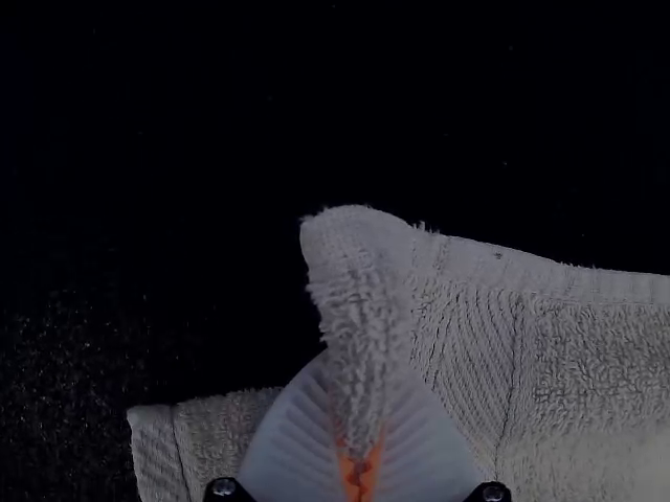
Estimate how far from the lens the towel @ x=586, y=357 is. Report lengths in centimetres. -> about 14.9 centimetres
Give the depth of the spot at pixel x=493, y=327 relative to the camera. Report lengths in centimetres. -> about 14.9 centimetres
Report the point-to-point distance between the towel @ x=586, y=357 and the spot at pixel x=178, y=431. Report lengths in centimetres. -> about 11.2 centimetres
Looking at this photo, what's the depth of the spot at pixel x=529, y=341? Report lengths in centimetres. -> about 14.9 centimetres
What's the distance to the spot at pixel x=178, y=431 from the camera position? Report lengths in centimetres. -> about 13.5 centimetres
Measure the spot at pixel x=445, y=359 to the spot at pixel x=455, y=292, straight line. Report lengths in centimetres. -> about 1.8 centimetres
